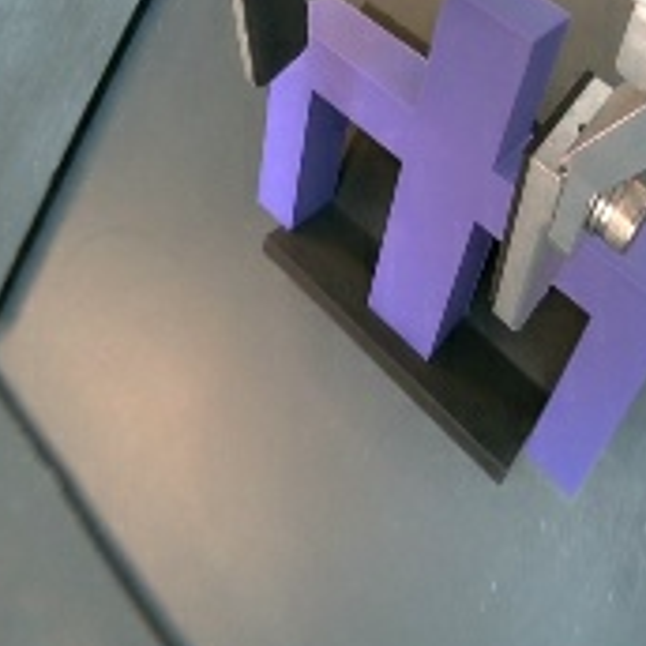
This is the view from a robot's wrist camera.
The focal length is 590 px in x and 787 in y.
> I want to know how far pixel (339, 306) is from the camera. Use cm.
23 cm.
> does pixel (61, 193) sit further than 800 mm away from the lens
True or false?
False.
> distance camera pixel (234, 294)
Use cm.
30 cm.
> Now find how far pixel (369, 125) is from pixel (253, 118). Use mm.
111 mm.
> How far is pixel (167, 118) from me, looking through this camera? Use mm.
320 mm.
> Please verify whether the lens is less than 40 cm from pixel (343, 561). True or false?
True.
